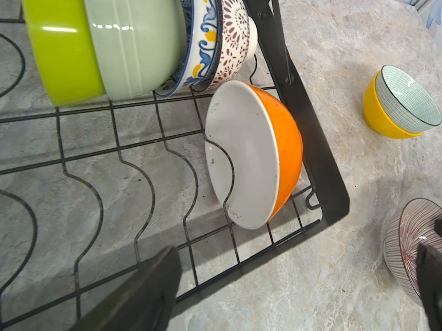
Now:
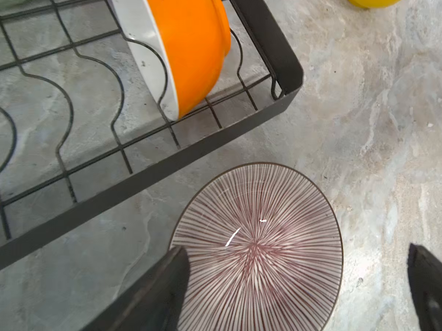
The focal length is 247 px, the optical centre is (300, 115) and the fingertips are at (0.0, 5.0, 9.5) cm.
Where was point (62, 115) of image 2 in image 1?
[133, 198]
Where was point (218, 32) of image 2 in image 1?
[299, 166]
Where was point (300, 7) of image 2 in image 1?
[332, 125]
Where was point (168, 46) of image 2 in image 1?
[280, 191]
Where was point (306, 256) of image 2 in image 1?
out of view
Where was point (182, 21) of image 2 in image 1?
[290, 167]
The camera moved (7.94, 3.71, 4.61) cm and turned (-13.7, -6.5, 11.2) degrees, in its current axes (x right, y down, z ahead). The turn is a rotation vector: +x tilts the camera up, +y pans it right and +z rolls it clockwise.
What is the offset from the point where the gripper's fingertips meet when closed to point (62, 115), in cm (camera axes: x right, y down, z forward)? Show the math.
Match in image 1: (133, 198)
Lens distortion: small
Without the rotation = (133, 198) rotated by (13.7, 6.5, -11.2) degrees = (190, 158)
Parallax in x = 190 - 62 = 128 px
Pixels from centre = 190 - 300 = -110 px
Depth = (focal length · move right - pixels from centre · move ahead) / parallax = (247 · 7.94 - (-110) · 4.61) / 128 = (1961.18 - (-507.1)) / 128 = 2468.28 / 128 = 19.3 cm
Right of the camera = (x - centre x) · depth / focal length = (62 - 300) · 19.3 / 247 = -18.6 cm
Down from the camera = (y - centre y) · depth / focal length = (115 - 115) · 19.3 / 247 = 0.0 cm
Offset = (right, down, depth) - fingertips = (-18.6, 0.0, 19.3) - (0.0, 5.0, 9.5) = (-18.6, -5.0, 9.8) cm
Between the fingers? no
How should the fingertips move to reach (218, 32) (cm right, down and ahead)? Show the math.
Match in image 1: (299, 166)
Lens distortion: small
Without the rotation = (299, 166) rotated by (13.7, 6.5, -11.2) degrees = (331, 103)
Parallax in x = 331 - 218 = 113 px
Pixels from centre = 331 - 300 = 31 px
Depth = (focal length · move right - pixels from centre · move ahead) / parallax = (247 · 7.94 - 31 · 4.61) / 113 = (1961.18 - 142.91) / 113 = 1818.27 / 113 = 16.1 cm
Right of the camera ≈ -5.3 cm
Down from the camera ≈ -5.1 cm
Offset = (right, down, depth) - fingertips = (-5.3, -5.1, 16.1) - (0.0, 5.0, 9.5) = (-5.3, -10.1, 6.6) cm
Between the fingers? no
